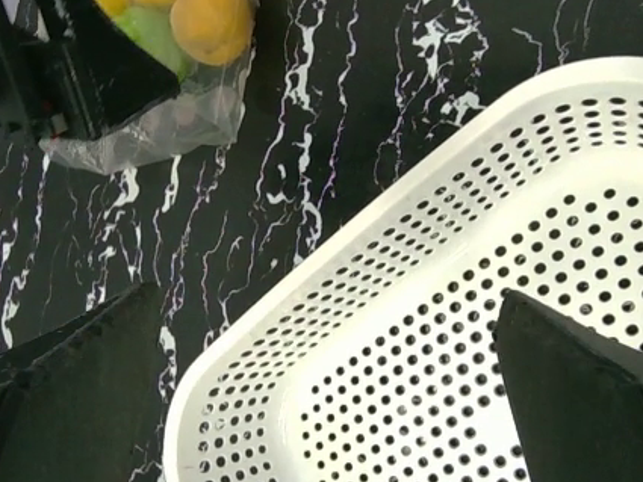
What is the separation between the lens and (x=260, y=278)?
439 millimetres

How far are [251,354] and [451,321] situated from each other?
12.2 cm

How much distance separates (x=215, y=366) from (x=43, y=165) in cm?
35.6

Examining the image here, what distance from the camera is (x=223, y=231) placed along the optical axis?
46.3 centimetres

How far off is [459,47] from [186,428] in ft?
0.953

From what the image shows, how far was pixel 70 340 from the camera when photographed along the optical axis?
0.353 feet

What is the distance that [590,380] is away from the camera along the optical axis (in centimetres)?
9.5

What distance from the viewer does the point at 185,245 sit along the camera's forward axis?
0.482 meters

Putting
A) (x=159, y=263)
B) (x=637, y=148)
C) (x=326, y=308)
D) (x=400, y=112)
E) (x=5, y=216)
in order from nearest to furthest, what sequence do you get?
1. (x=637, y=148)
2. (x=326, y=308)
3. (x=400, y=112)
4. (x=159, y=263)
5. (x=5, y=216)

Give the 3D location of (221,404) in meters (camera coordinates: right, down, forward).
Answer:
(-0.064, 0.104, 0.380)

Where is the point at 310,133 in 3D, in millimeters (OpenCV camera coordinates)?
(-8, -78, 427)

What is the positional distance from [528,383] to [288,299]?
0.692ft

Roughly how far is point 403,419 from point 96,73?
26.5 centimetres

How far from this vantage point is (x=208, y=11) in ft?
1.384

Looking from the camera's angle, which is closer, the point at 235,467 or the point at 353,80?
the point at 235,467

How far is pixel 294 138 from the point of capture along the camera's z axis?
435 millimetres

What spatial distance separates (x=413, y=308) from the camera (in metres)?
0.370

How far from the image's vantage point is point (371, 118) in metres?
0.402

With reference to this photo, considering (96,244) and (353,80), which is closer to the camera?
(353,80)

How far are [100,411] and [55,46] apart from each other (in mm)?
218

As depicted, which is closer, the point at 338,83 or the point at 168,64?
the point at 338,83

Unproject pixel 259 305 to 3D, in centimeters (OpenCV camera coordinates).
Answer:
(-3.4, 3.6, 33.1)

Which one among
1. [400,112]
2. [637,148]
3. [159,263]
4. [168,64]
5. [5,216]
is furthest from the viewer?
[5,216]
